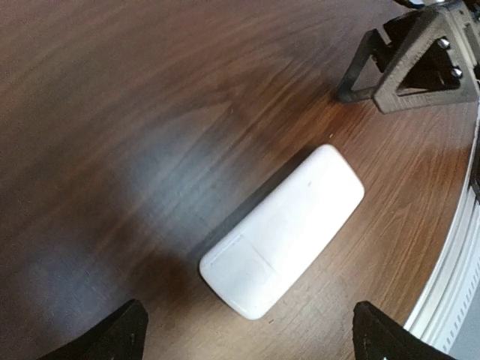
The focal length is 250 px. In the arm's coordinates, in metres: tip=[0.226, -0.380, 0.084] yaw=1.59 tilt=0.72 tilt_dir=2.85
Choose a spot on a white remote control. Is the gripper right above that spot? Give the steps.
White remote control: pixel (262, 256)
Where the gripper would land: (226, 296)
Gap right in the image ≈ 0.022 m
Gap up in the image ≈ 0.025 m
Image right, in the arm's axes = (cos(yaw), sin(yaw)) = (cos(1.59), sin(1.59)) = (-0.019, 1.000)
Image up, in the arm's axes = (-sin(yaw), cos(yaw)) = (-1.000, -0.019)
Move = gap right * image right + gap up * image up = 0.022 * (-0.019, 1.000) + 0.025 * (-1.000, -0.019) = (-0.025, 0.022) m
Target = tip + move = (0.226, -0.380) + (-0.025, 0.022) = (0.201, -0.358) m
Length of the move = sqrt((-0.025)^2 + 0.022^2) = 0.033 m
Lined up (within 0.02 m)? 0.033 >= 0.02, so no
